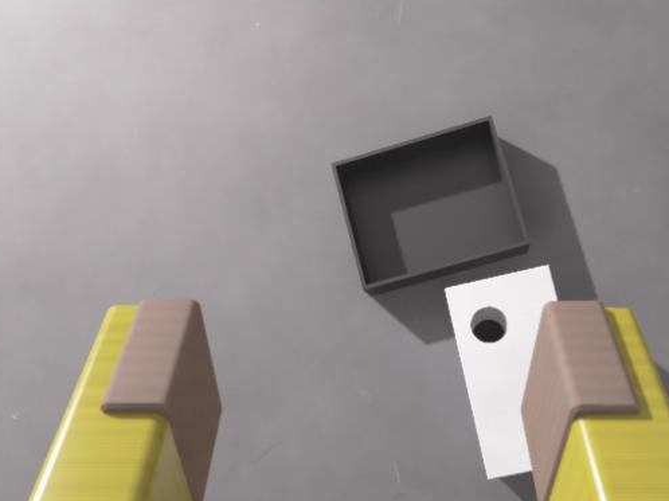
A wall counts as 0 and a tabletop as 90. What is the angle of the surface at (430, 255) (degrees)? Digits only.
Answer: 90
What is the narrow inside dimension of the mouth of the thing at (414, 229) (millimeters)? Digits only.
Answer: 61
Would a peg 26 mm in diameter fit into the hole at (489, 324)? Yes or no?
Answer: No.
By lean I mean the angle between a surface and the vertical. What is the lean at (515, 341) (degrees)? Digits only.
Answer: 90
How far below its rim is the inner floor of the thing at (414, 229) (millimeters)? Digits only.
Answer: 21
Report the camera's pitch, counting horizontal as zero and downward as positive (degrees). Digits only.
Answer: 73
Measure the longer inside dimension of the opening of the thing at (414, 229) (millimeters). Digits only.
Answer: 77
